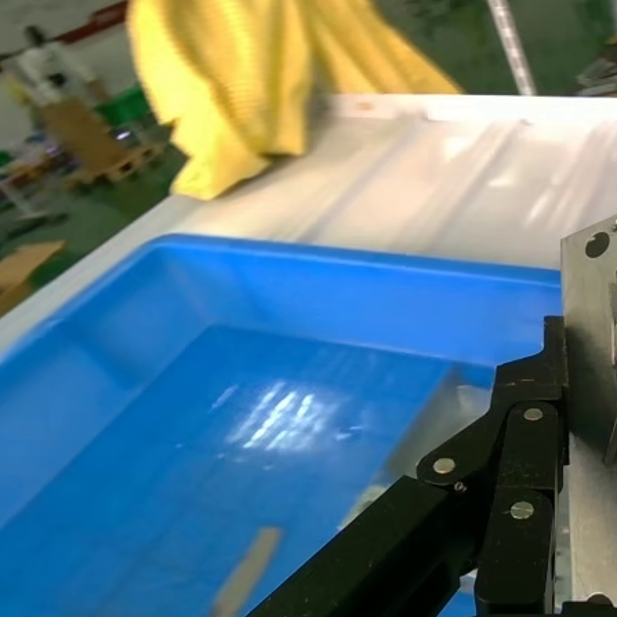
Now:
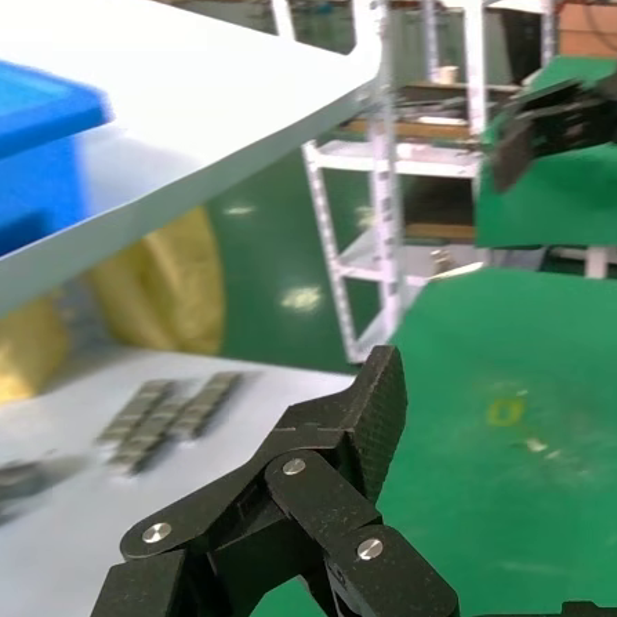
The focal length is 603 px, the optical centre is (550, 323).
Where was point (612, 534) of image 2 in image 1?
out of view
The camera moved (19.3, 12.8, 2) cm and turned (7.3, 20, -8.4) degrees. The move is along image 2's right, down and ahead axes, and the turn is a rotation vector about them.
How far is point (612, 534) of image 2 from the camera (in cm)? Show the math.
Same point in image 1: out of view, so can't triangulate
Depth by eye ≈ 48.0 cm
